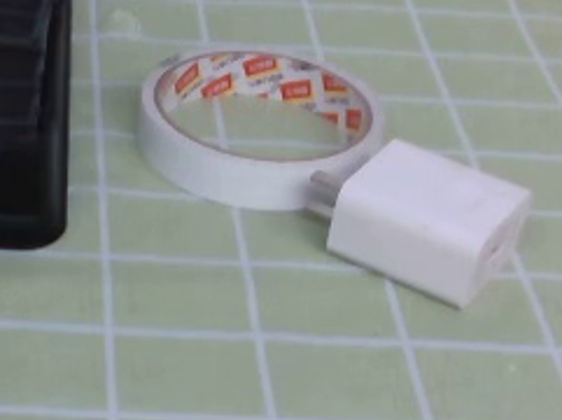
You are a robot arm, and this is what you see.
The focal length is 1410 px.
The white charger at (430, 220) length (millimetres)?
roughly 74 millimetres
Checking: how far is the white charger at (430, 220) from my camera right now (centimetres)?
roughly 47.2 centimetres
